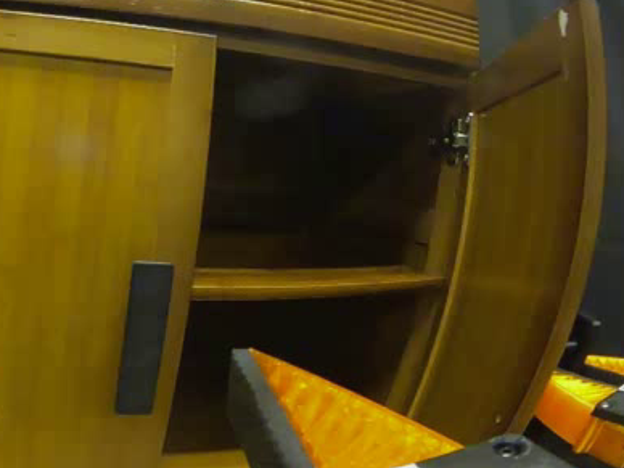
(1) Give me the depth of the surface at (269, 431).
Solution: 5 inches
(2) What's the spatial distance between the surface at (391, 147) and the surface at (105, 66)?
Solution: 15 inches
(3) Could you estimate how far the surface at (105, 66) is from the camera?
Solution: 13 inches
